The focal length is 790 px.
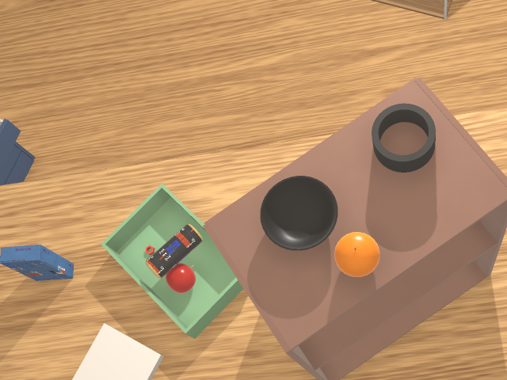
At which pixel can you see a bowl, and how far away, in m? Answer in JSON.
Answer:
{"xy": [299, 213], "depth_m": 1.246}

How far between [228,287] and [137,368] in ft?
0.914

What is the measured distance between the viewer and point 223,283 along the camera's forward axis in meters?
1.818

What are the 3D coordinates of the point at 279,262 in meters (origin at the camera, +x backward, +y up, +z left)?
(-1.231, -0.113, -0.040)

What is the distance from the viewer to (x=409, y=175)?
4.050 feet

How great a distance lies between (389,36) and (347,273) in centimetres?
188.2

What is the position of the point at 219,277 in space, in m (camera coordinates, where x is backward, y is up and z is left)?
(-1.824, -0.202, 0.078)

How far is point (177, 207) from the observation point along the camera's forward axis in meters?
1.904

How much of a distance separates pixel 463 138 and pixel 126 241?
0.939 m

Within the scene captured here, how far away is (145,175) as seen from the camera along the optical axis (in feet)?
6.406

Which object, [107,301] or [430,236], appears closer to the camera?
[430,236]

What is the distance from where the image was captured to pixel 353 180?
125.0cm

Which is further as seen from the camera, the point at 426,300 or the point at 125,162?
the point at 125,162

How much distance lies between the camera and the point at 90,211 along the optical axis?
195.0 centimetres

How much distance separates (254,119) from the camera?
9.457 ft

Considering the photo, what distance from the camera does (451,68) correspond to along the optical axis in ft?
9.163

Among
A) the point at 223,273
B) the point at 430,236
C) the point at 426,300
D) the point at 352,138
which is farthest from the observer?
the point at 223,273

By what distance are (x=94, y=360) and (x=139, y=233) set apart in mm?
315
